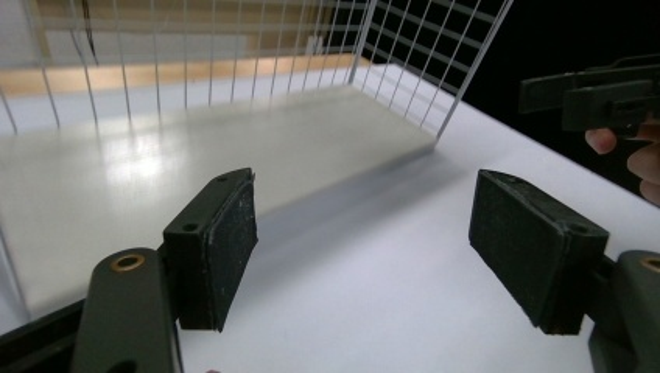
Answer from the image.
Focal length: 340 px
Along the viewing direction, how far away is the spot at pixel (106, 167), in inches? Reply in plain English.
Seen from the camera, the spot at pixel (106, 167) lies at a depth of 9.9 in.
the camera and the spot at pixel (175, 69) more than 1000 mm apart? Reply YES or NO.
NO.
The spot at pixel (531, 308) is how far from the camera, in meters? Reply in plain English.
The camera sees the spot at pixel (531, 308) at a depth of 0.078 m.
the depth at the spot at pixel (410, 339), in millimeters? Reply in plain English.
The spot at pixel (410, 339) lies at roughly 215 mm from the camera.
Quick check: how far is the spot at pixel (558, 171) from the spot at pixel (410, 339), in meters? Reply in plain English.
Straight-line distance, the spot at pixel (558, 171) to the spot at pixel (410, 339): 0.361 m.
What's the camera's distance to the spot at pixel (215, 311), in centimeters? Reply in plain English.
The spot at pixel (215, 311) lies at roughly 7.5 cm from the camera.
